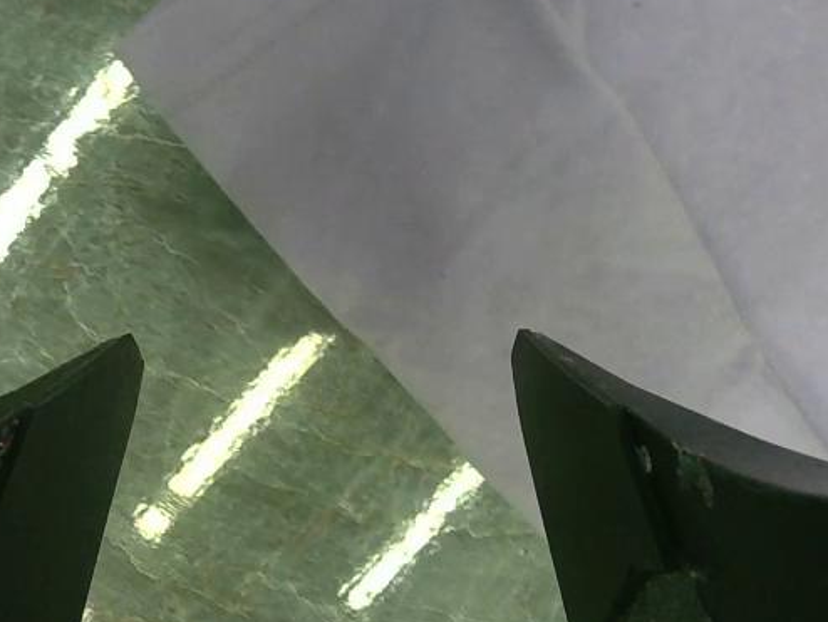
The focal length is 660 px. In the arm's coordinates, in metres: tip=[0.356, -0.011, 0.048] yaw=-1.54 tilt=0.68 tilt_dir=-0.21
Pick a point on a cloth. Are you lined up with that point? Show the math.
Cloth: pixel (507, 99)
Spot straight below the gripper: (301, 307)
Gap right in the picture: about 0.056 m
Gap up in the picture: about 0.056 m
Picture right, in the arm's axes = (cos(yaw), sin(yaw)) = (cos(-1.54), sin(-1.54)) = (0.031, -1.000)
Picture up, in the arm's axes = (-sin(yaw), cos(yaw)) = (1.000, 0.031)
Move = gap right * picture right + gap up * picture up = 0.056 * (0.031, -1.000) + 0.056 * (1.000, 0.031) = (0.058, -0.054) m
Target = tip + move = (0.356, -0.011) + (0.058, -0.054) = (0.414, -0.065) m
Length of the move = sqrt(0.058^2 + (-0.054)^2) = 0.079 m
Lined up (within 0.02 m)? 0.079 >= 0.02, so no
